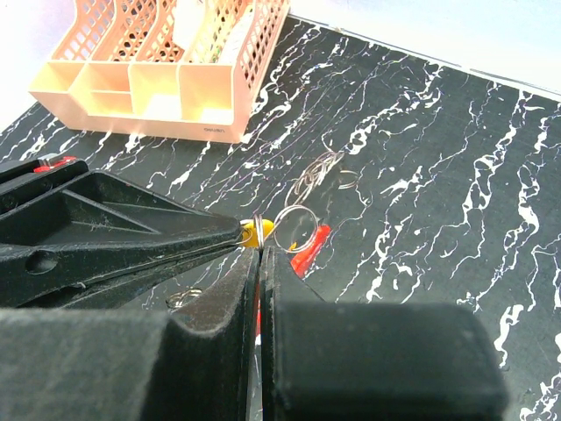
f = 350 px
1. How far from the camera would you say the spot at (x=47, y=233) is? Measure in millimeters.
145
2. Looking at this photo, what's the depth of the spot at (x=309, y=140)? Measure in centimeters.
48.3
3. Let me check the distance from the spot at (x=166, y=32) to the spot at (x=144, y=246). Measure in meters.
0.527
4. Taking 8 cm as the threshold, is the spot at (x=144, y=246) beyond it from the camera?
Yes
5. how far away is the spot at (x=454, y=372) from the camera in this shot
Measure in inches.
1.2
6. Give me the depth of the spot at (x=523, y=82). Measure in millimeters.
461
